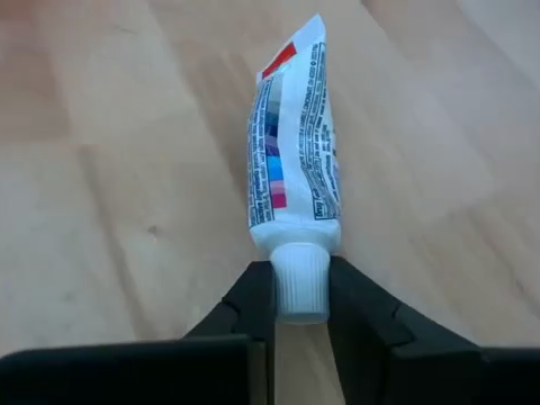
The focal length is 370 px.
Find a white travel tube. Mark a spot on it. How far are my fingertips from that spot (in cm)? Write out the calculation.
Where the fingertips would meet: at (301, 270), depth ≈ 11.0 cm
White travel tube: at (293, 176), depth ≈ 10.7 cm
Forward = object depth − fingertip depth = 10.7 − 11.0 = -0.3 cm
Right of the fingertips ≈ -0.3 cm
Down from the fingertips ≈ -2.8 cm
Straight-line distance = √(forward² + right² + down²) = √((-0.3)² + (-0.3)² + (-2.8)²) = 2.8 cm
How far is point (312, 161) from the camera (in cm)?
11.0
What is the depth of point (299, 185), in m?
0.106
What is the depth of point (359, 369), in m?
0.074
